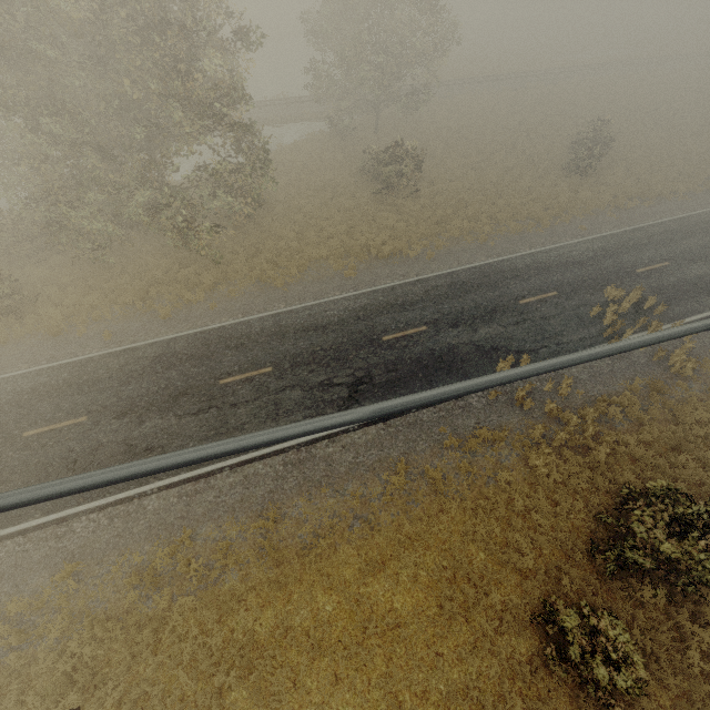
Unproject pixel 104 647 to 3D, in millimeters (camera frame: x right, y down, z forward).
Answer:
(-6849, 8003, 9719)

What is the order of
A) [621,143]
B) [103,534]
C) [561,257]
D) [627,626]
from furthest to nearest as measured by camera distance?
1. [621,143]
2. [561,257]
3. [103,534]
4. [627,626]

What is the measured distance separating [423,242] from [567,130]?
2283 centimetres

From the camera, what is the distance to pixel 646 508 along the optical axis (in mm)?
9664

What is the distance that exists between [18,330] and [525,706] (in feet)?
79.4

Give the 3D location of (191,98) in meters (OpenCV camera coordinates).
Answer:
(-6.86, -10.76, 14.88)

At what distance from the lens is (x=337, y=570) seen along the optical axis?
11.0 m

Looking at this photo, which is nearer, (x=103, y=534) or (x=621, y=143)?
(x=103, y=534)

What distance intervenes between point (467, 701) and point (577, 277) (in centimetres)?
1870

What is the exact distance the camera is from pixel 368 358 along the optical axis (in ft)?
51.7

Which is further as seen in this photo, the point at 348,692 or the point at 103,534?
the point at 103,534

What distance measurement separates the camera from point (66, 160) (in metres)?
16.1

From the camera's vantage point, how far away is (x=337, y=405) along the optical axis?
14.3 m

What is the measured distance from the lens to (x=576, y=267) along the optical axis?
1958cm

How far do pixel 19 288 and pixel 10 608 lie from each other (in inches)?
581

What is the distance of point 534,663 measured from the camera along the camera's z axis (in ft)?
31.2

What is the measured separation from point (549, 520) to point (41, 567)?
16273mm

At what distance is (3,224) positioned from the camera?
1903cm

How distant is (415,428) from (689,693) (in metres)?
9.79

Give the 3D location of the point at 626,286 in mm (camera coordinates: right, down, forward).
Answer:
(14147, -3558, 18516)

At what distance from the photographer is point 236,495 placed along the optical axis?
1236 centimetres

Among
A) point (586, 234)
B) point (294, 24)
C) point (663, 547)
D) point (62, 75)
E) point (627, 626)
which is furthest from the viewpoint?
point (294, 24)

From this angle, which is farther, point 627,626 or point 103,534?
point 103,534
